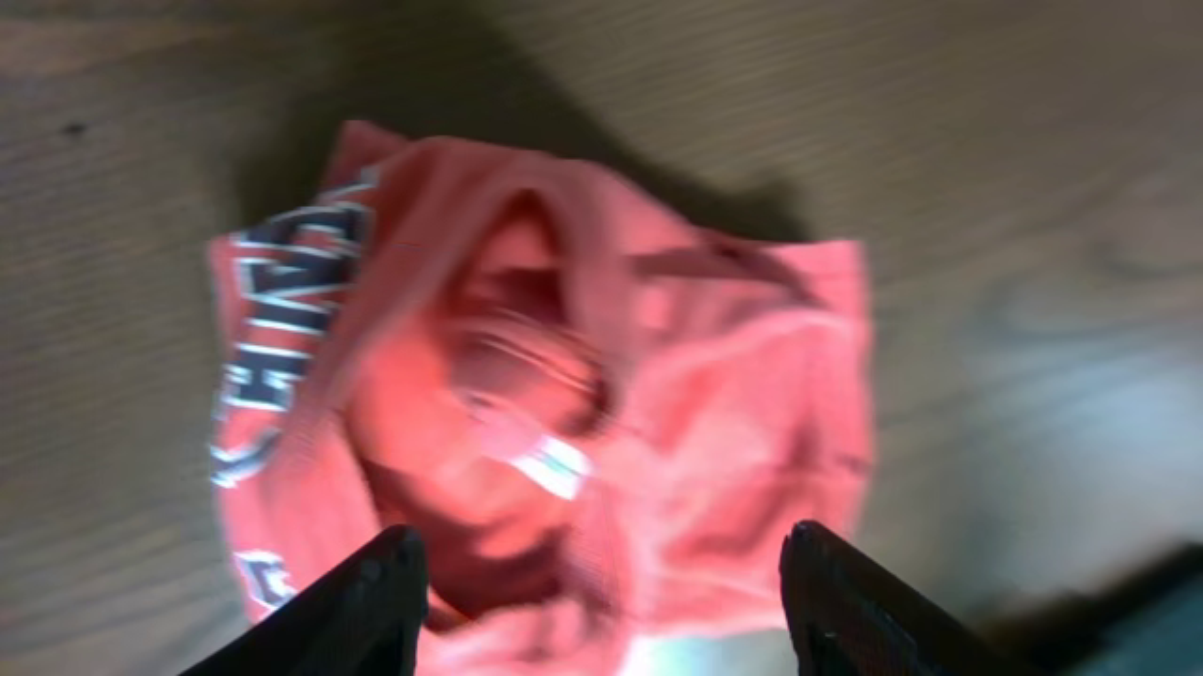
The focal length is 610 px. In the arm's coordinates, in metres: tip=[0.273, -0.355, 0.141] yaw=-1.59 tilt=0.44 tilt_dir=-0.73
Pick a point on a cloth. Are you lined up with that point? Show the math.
Cloth: at (546, 374)
Going straight down, the gripper lands at: (518, 424)
Error right in the image ≈ 0.008 m
Error up in the image ≈ 0.013 m
Image right, in the arm's axes = (cos(yaw), sin(yaw)) = (cos(-1.59), sin(-1.59)) = (-0.019, -1.000)
Image up, in the arm's axes = (-sin(yaw), cos(yaw)) = (1.000, -0.019)
Move = error right · image right + error up · image up = 0.008 · (-0.019, -1.000) + 0.013 · (1.000, -0.019) = (0.013, -0.008) m
Target = tip + move = (0.273, -0.355) + (0.013, -0.008) = (0.286, -0.363) m
Length of the move = √(0.013² + (-0.008)²) = 0.015 m
Lined up (within 0.02 m)? 0.015 < 0.02, so yes
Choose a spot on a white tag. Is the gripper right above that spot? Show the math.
White tag: at (557, 466)
Going straight down, the gripper lands at: (518, 424)
Error right in the image ≈ 0.013 m
Error up in the image ≈ -0.016 m
Image right, in the arm's axes = (cos(yaw), sin(yaw)) = (cos(-1.59), sin(-1.59)) = (-0.019, -1.000)
Image up, in the arm's axes = (-sin(yaw), cos(yaw)) = (1.000, -0.019)
Move = error right · image right + error up · image up = 0.013 · (-0.019, -1.000) + (-0.016) · (1.000, -0.019) = (-0.016, -0.013) m
Target = tip + move = (0.273, -0.355) + (-0.016, -0.013) = (0.257, -0.368) m
Length of the move = √((-0.016)² + (-0.013)²) = 0.021 m
Lined up (within 0.02 m)? 0.021 ≥ 0.02, so no
